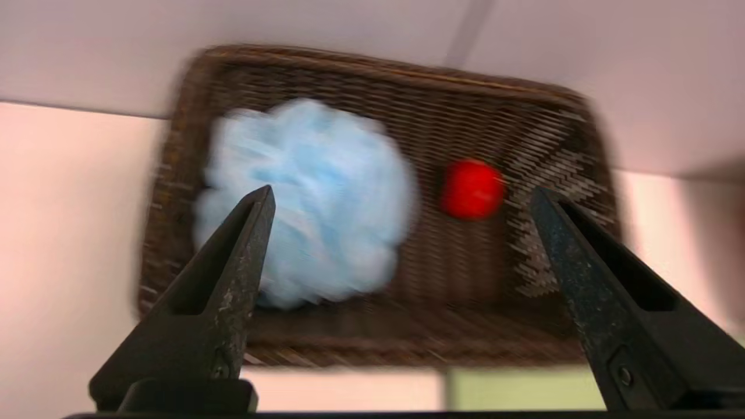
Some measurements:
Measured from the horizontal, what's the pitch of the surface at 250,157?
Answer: around 16°
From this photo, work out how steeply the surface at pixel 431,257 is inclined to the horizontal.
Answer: around 1°
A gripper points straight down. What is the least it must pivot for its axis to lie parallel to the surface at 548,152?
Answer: around 13°
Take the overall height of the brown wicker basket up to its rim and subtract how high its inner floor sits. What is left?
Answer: around 4.0in
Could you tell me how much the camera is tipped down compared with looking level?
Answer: around 67°
